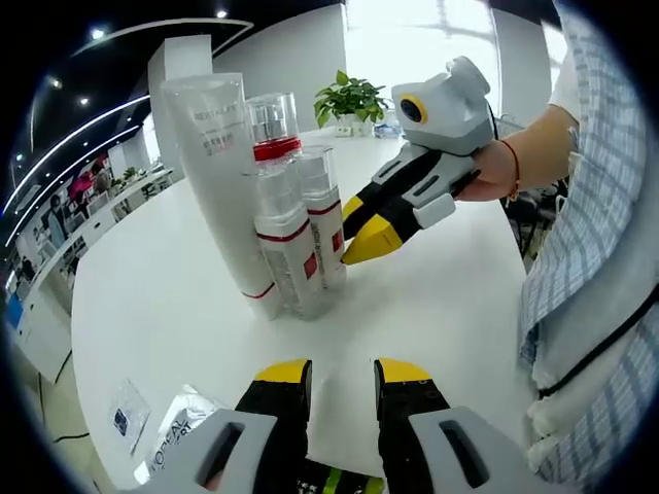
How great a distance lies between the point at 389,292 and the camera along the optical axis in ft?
0.626

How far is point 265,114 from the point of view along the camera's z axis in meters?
0.120

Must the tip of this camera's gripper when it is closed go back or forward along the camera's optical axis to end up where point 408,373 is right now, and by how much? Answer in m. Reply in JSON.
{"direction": "back", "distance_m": 0.033}

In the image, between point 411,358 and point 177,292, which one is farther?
point 177,292

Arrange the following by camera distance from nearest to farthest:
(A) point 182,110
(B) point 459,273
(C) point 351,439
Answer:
(A) point 182,110
(C) point 351,439
(B) point 459,273

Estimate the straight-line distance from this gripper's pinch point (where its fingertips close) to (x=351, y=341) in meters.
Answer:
0.036

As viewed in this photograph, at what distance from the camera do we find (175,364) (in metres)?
0.135

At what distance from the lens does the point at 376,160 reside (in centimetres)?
55.5

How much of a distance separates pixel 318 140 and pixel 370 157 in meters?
0.492

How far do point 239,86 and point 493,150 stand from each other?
7.93 inches

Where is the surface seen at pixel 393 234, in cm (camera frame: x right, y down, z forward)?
(3.9, -1.9, 15.3)

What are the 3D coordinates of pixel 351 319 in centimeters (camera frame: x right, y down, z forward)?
(1.0, 4.8, 17.2)

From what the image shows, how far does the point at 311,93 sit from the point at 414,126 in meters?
2.559

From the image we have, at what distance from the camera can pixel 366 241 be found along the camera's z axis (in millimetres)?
156

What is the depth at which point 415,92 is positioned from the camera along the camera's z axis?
0.389 ft

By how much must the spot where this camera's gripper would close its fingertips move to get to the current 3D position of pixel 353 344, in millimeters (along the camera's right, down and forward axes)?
(13, 12, 30)

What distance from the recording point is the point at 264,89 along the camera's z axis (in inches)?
78.18

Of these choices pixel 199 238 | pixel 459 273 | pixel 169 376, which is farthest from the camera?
pixel 199 238

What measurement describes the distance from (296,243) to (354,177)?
0.356 m

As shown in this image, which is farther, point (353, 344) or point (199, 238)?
point (199, 238)

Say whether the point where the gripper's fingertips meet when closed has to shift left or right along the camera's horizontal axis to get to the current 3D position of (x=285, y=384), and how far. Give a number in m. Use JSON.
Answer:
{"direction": "left", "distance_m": 0.020}

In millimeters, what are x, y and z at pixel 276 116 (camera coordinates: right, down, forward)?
(-45, -102, 125)

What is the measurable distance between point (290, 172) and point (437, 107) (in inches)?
4.47

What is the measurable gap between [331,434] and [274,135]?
7.96 inches

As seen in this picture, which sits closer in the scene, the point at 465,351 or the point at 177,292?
the point at 465,351

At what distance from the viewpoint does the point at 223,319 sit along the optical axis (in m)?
0.176

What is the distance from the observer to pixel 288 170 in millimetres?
113
